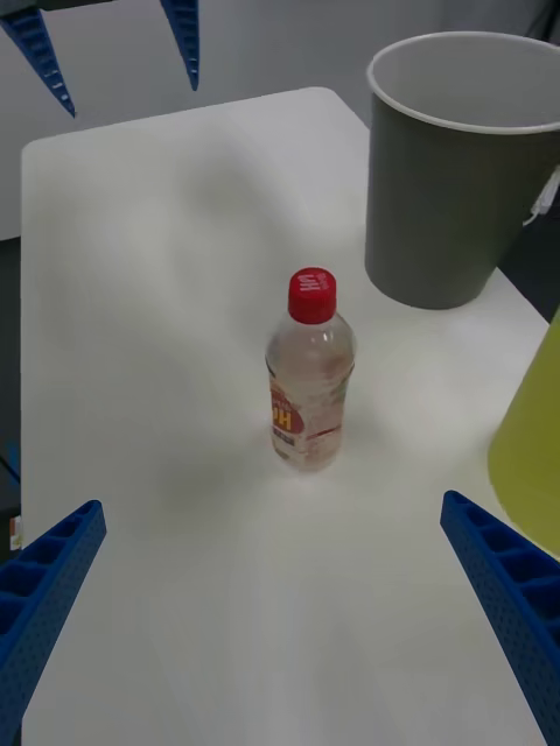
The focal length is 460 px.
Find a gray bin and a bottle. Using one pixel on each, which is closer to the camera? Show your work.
Gray bin: at (454, 175), depth ≈ 40.1 cm
Bottle: at (310, 374), depth ≈ 31.8 cm
Compare the depths: 31.8 < 40.1
Closer: bottle
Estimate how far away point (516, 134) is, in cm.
35.7
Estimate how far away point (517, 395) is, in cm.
37.5
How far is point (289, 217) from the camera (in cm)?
67.2
